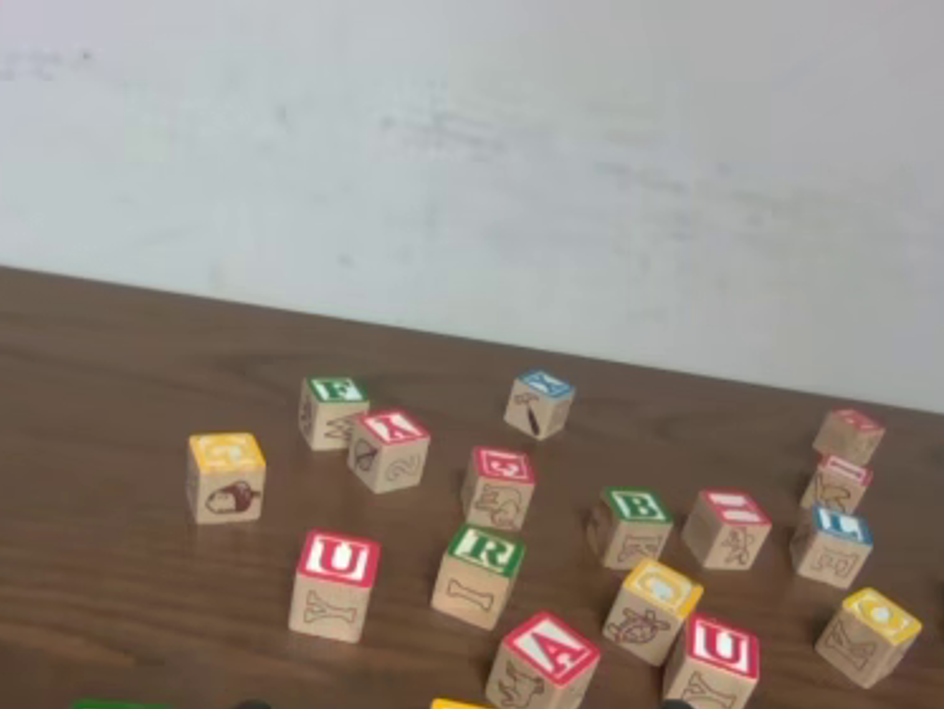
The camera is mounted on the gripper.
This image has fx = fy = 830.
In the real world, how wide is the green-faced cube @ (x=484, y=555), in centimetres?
Somewhere near 3.2 cm.
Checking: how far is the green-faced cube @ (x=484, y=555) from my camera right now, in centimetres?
35.3 cm or so.
